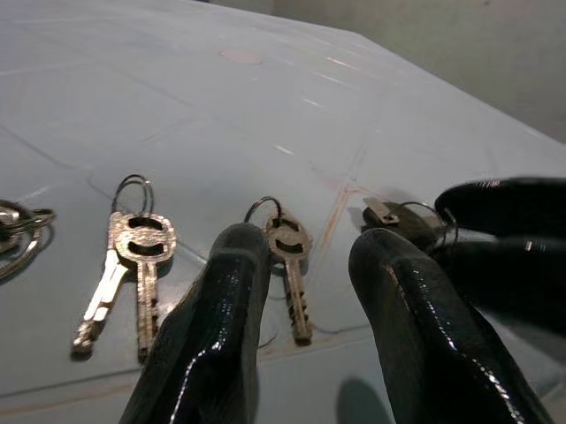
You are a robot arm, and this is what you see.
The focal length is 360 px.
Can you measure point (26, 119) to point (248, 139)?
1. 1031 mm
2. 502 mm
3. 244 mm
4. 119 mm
4
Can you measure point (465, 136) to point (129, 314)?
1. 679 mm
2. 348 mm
2
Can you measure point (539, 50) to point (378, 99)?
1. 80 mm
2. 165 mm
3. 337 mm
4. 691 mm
4
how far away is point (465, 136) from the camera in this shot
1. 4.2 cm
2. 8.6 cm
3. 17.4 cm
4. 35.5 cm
4
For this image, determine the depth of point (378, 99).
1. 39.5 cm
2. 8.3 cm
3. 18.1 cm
1
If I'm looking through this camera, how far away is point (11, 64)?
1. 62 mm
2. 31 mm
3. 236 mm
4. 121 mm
3
